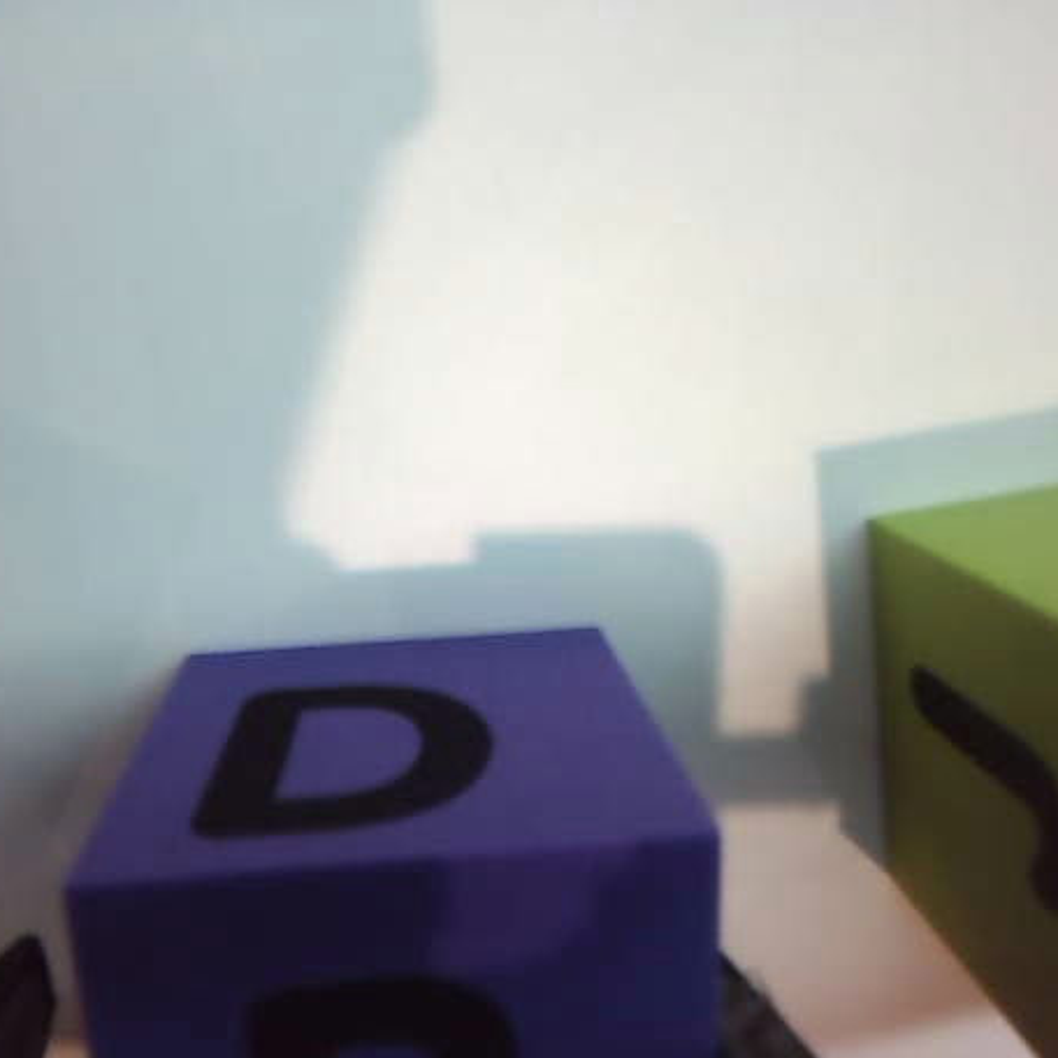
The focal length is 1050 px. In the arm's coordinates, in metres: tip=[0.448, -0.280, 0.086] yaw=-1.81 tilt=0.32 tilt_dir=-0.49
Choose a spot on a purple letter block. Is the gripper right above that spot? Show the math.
Purple letter block: pixel (383, 813)
Spot straight below the gripper: (366, 981)
Error right in the picture ≈ 0.002 m
Error up in the picture ≈ 0.018 m
Picture right, in the arm's axes = (cos(yaw), sin(yaw)) = (cos(-1.81), sin(-1.81)) = (-0.237, -0.972)
Picture up, in the arm's axes = (-sin(yaw), cos(yaw)) = (0.972, -0.237)
Move = error right · picture right + error up · picture up = 0.002 · (-0.237, -0.972) + 0.018 · (0.972, -0.237) = (0.017, -0.006) m
Goal = tip + move = (0.448, -0.280) + (0.017, -0.006) = (0.465, -0.286) m
Length of the move = √(0.017² + (-0.006)²) = 0.018 m
Lined up (within 0.02 m)? 0.018 < 0.02, so yes
